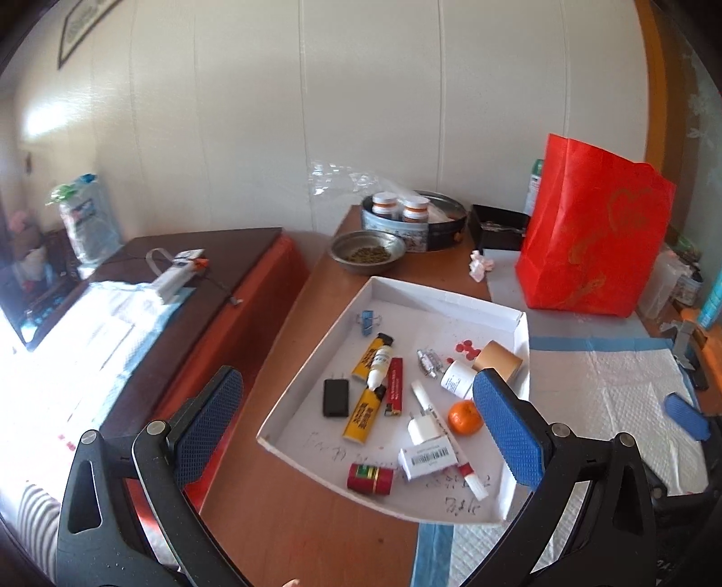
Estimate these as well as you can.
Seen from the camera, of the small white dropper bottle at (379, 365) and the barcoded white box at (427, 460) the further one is the small white dropper bottle.
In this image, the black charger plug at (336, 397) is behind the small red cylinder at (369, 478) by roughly 3.3 in.
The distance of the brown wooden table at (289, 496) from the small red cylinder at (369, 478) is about 3.4 in.
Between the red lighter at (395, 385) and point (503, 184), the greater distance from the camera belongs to point (503, 184).
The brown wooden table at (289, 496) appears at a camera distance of 8.6 in.
